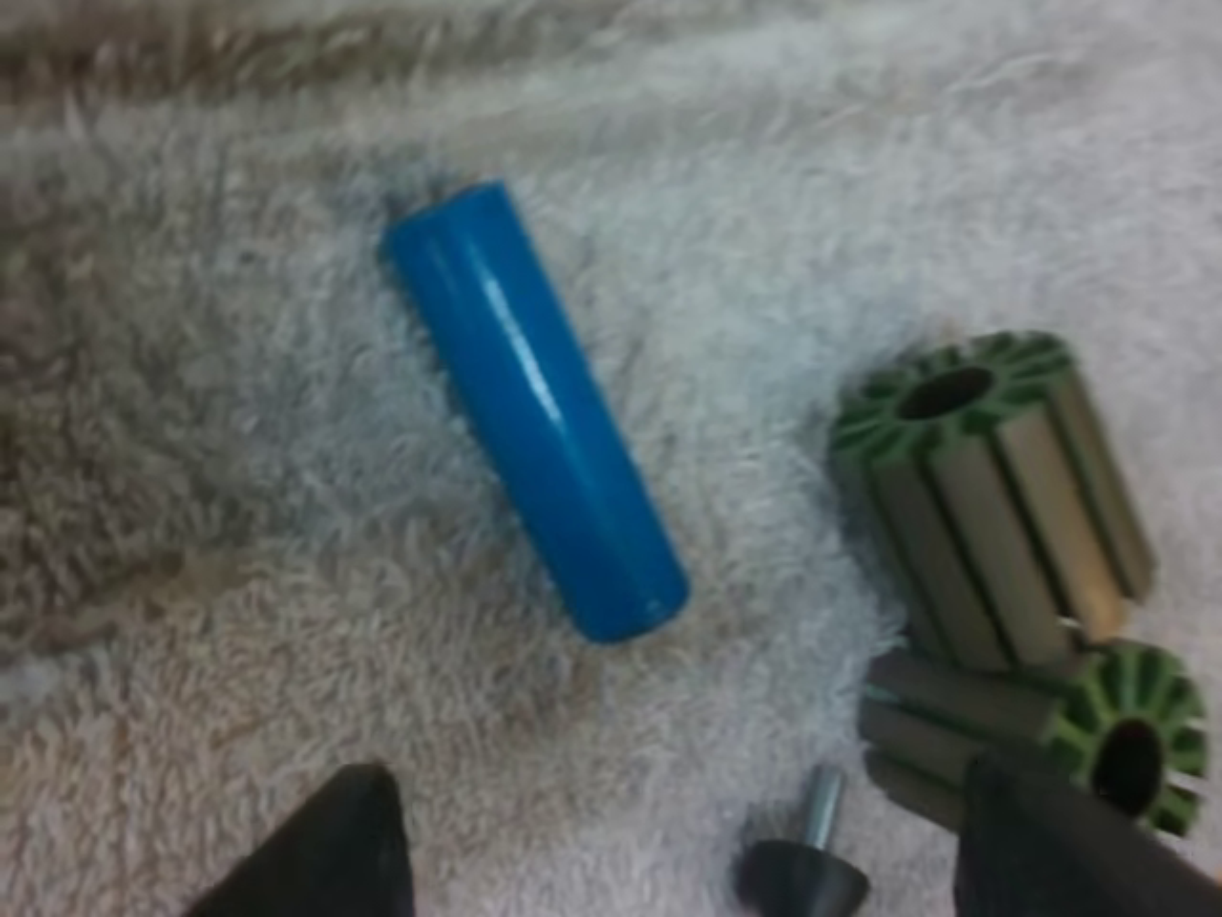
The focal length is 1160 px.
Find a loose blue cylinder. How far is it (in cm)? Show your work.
Position in the image: (537, 436)
Edge pixels: (438, 204), (640, 633)
Span in the image = √((640 - 438)² + (633 - 204)²) = 474 px
True span ≈ 6.4 cm
Depth = focal length × true span / span in the image = 1160 × 6.4 / 474 = 15.7 cm
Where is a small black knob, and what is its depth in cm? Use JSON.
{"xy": [802, 870], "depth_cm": 18.5}
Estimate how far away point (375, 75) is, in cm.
15.5
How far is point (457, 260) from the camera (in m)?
0.147
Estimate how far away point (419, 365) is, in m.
0.160
